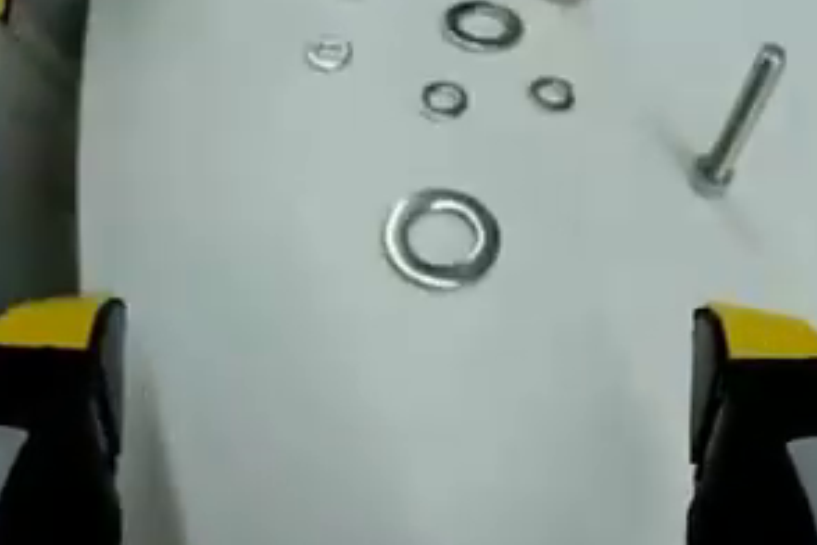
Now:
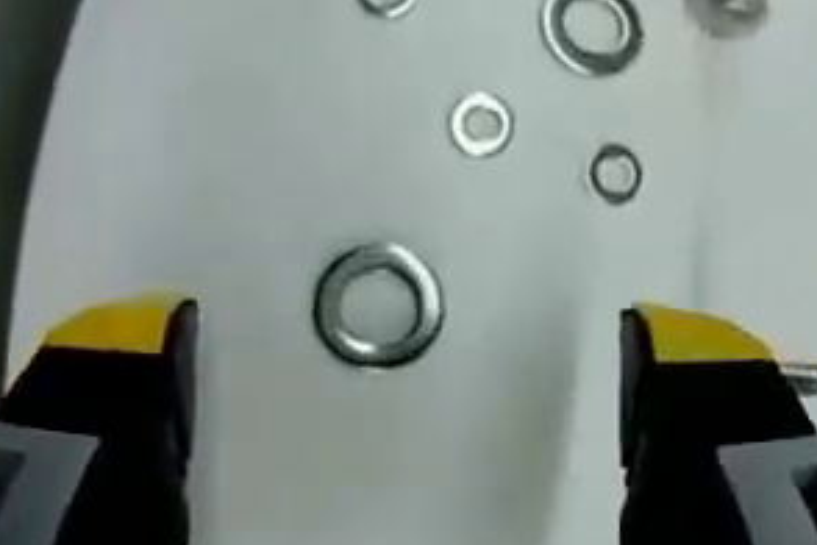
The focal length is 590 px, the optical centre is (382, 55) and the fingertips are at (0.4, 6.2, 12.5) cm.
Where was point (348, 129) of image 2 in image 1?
[345, 135]
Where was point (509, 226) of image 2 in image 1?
[498, 147]
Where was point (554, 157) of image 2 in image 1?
[502, 98]
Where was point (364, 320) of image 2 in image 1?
[432, 247]
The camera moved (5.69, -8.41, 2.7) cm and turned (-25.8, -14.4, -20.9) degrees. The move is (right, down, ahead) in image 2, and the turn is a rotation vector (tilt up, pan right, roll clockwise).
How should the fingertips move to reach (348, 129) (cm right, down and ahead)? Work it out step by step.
Match in image 1: (345, 135)
Lens distortion: small
Corrected for the turn = (345, 135) rotated by (25.8, 14.4, 20.9) degrees = (519, -125)
Shift in y = -125 - 129 = -254 px
Pixels from centre = -125 - 55 = -180 px
Depth = (focal length × move down - pixels from centre × move ahead) / shift = (590 × (-8.41) - (-180) × 2.7) / (-254) = (-4961.9 - (-486)) / (-254) = -4475.9 / (-254) = 17.6 cm
Right of the camera = (x - centre x) × depth / focal length = (348 - 382) × 17.6 / 590 = -1.0 cm
Down from the camera = (y - centre y) × depth / focal length = (129 - 55) × 17.6 / 590 = 2.2 cm
From the fingertips = (right, down, depth) - fingertips = (-1.0, 2.2, 17.6) - (0.4, 6.2, 12.5) = (-1.4, -4.0, 5.1) cm
Between the fingers? no
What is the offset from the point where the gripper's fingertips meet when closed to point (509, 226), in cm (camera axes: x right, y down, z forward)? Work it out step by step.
Match in image 1: (498, 147)
Lens distortion: small
Corrected for the turn = (498, 147) rotated by (25.8, 14.4, 20.9) degrees = (671, -54)
Shift in y = -54 - 226 = -280 px
Pixels from centre = -54 - 55 = -109 px
Depth = (focal length × move down - pixels from centre × move ahead) / shift = (590 × (-8.41) - (-109) × 2.7) / (-280) = (-4961.9 - (-294.3)) / (-280) = -4667.6 / (-280) = 16.7 cm
Right of the camera ≈ 3.8 cm
Down from the camera ≈ 5.1 cm
From the fingertips = (right, down, depth) - fingertips = (3.8, 5.1, 16.7) - (0.4, 6.2, 12.5) = (3.4, -1.1, 4.2) cm
Between the fingers? no
